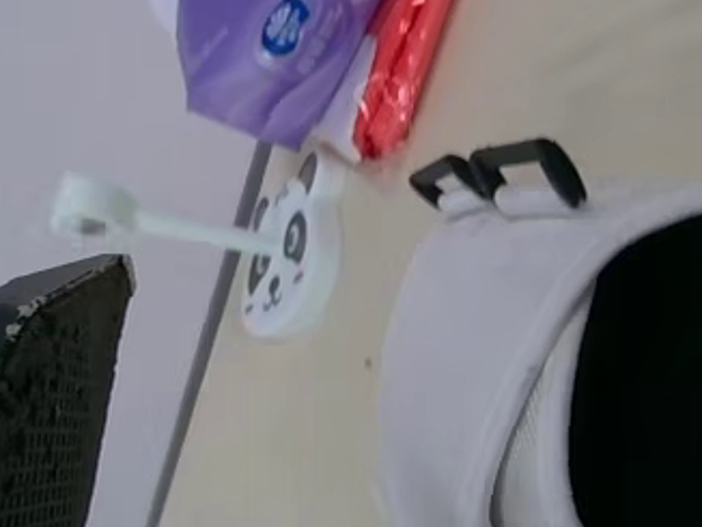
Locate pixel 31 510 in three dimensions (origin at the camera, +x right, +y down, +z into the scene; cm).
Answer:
(-2.7, 2.1, 7.3)

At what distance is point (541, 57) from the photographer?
32.5 cm

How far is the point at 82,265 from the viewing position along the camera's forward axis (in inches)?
3.78

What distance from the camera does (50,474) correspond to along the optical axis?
0.076m

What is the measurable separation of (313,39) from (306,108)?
4.2cm

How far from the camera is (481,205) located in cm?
21.5

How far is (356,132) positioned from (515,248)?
250mm

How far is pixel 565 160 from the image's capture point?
7.30 inches

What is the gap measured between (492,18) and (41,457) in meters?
0.338

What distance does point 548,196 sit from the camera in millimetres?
188

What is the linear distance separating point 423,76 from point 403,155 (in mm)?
42

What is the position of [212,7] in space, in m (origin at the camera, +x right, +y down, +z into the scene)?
(-0.072, -0.134, 0.436)

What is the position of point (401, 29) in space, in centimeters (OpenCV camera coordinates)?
(2.5, -11.5, 40.9)

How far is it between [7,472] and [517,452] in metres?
0.114

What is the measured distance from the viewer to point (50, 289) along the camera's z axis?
8.1cm

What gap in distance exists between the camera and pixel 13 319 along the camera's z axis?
0.072 metres

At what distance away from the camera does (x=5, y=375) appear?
67 millimetres

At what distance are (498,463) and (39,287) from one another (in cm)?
11.0
